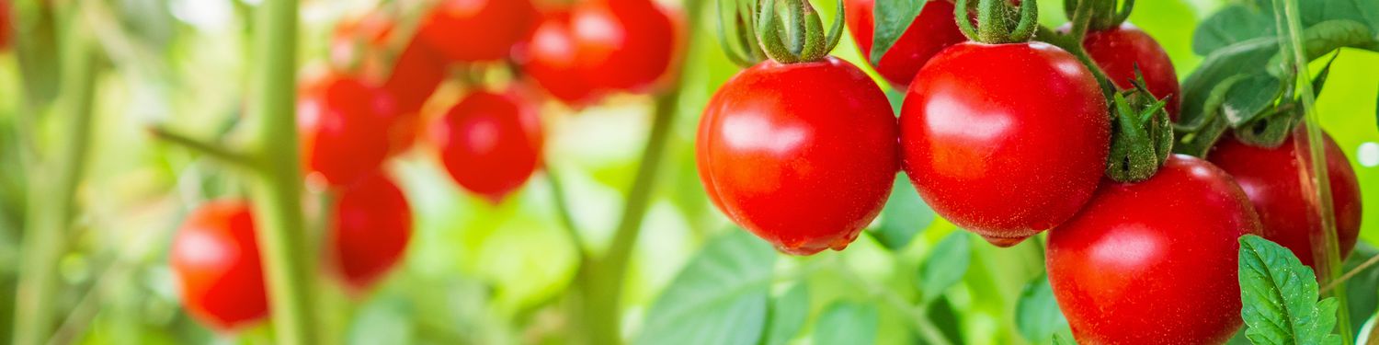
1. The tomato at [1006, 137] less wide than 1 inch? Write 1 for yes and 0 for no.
0
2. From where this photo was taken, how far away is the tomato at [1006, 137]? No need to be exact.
Around 14 inches.
